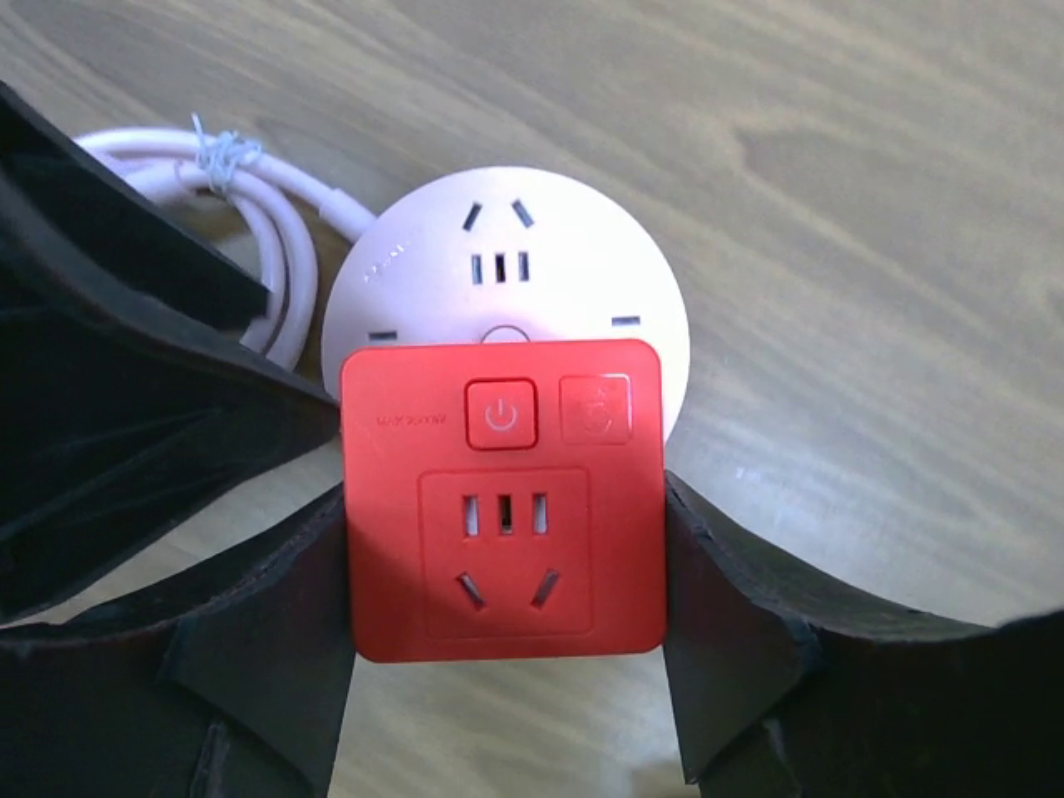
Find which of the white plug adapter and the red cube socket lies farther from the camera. The white plug adapter is the farther one.
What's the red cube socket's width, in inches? About 2.3 inches across.
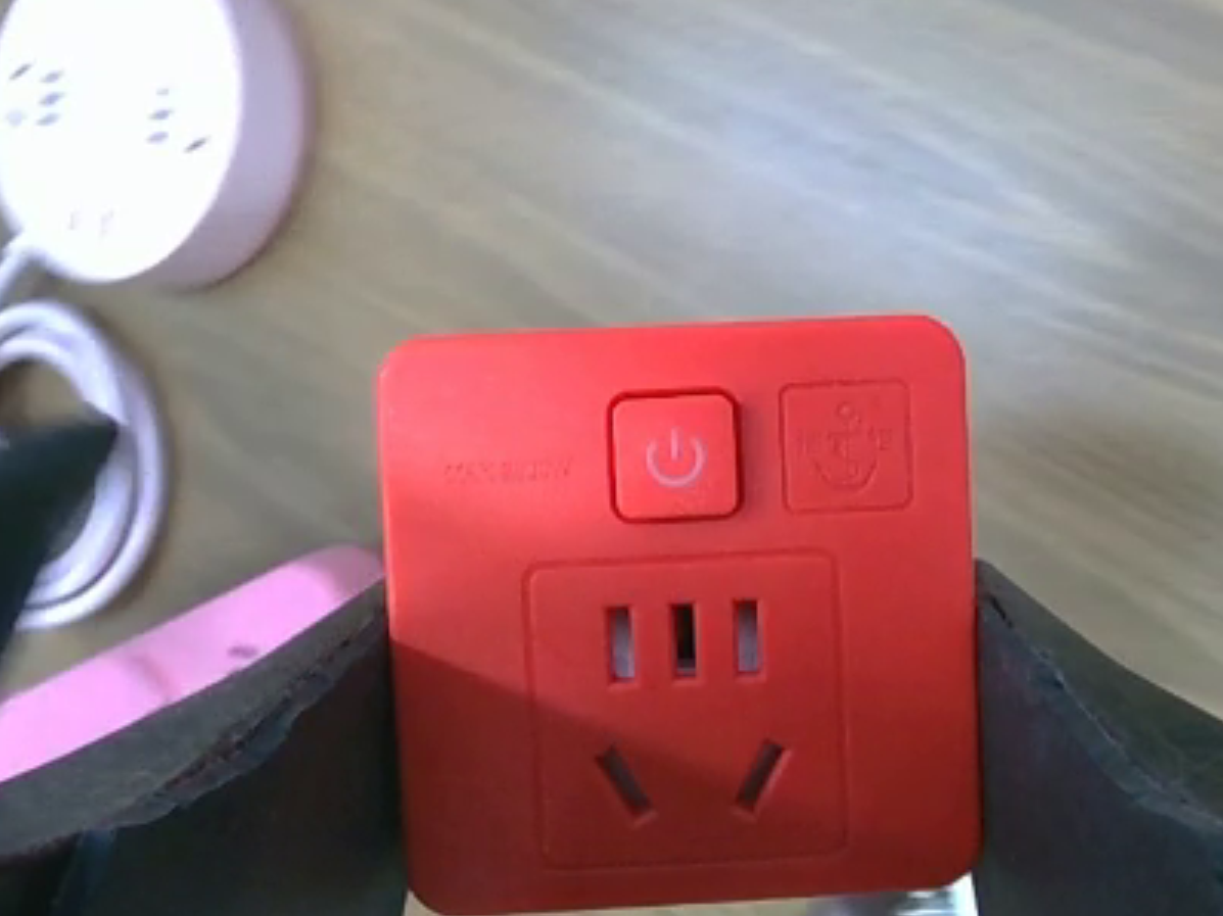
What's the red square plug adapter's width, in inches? About 2.3 inches across.
